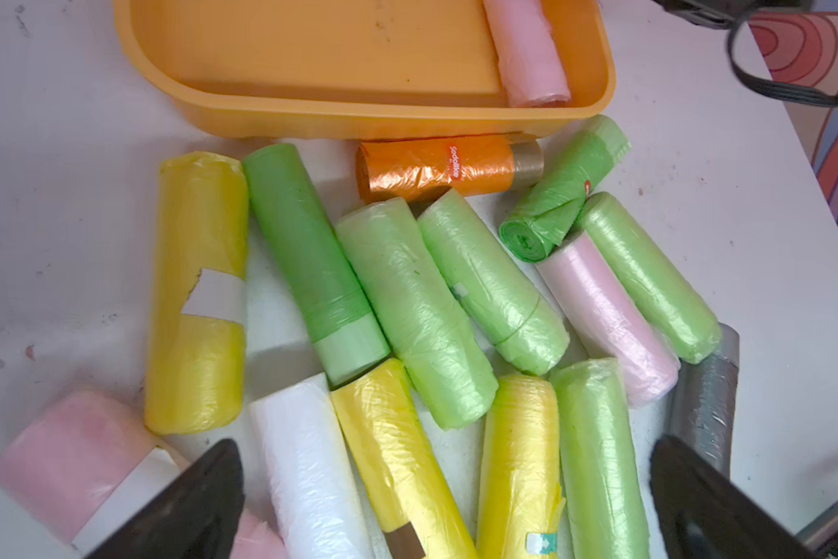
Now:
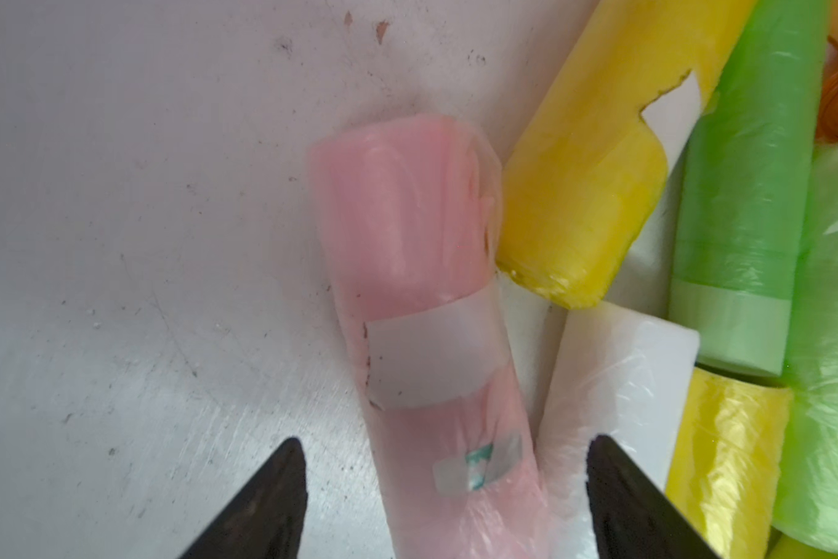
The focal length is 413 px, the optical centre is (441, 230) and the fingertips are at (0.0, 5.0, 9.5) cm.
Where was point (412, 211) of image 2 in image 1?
[61, 464]
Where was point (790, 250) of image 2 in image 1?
[353, 289]
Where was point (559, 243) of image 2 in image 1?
[188, 405]
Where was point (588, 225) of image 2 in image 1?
[197, 386]
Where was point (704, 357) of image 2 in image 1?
[340, 378]
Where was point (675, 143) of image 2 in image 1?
[222, 306]
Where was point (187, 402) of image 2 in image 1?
out of view
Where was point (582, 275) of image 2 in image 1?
[212, 410]
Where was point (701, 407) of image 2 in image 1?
[348, 410]
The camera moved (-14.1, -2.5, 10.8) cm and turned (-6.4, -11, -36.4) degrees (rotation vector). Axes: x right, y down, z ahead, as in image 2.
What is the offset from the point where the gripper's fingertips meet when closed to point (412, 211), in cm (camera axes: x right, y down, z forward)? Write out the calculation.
Match in image 1: (61, 464)
Lens distortion: small
Corrected for the turn = (61, 464) rotated by (6.4, 11, 36.4) degrees = (152, 181)
Parallax in x = 152 - 412 = -260 px
Pixels from centre = 152 - 441 = -289 px
Depth = (focal length * move right - pixels from centre * move ahead) / parallax = (413 * (-14.1) - (-289) * 10.8) / (-260) = (-5823.3 - (-3121.2)) / (-260) = -2702.1 / (-260) = 10.4 cm
Right of the camera = (x - centre x) * depth / focal length = (412 - 441) * 10.4 / 413 = -0.7 cm
Down from the camera = (y - centre y) * depth / focal length = (211 - 230) * 10.4 / 413 = -0.5 cm
From the fingertips = (right, down, depth) - fingertips = (-0.7, -0.5, 10.4) - (0.0, 5.0, 9.5) = (-0.7, -5.5, 0.9) cm
Would closing now pinch that exact spot? no
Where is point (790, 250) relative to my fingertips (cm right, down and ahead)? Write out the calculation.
Match in image 1: (353, 289)
Lens distortion: small
Corrected for the turn = (353, 289) rotated by (6.4, 11, 36.4) degrees = (426, 207)
Parallax in x = 426 - 790 = -364 px
Pixels from centre = 426 - 441 = -15 px
Depth = (focal length * move right - pixels from centre * move ahead) / parallax = (413 * (-14.1) - (-15) * 10.8) / (-364) = (-5823.3 - (-162)) / (-364) = -5661.3 / (-364) = 15.6 cm
Right of the camera = (x - centre x) * depth / focal length = (790 - 441) * 15.6 / 413 = 13.2 cm
Down from the camera = (y - centre y) * depth / focal length = (250 - 230) * 15.6 / 413 = 0.8 cm
From the fingertips = (right, down, depth) - fingertips = (13.2, 0.8, 15.6) - (0.0, 5.0, 9.5) = (13.2, -4.2, 6.1) cm
Would closing now pinch that exact spot? no
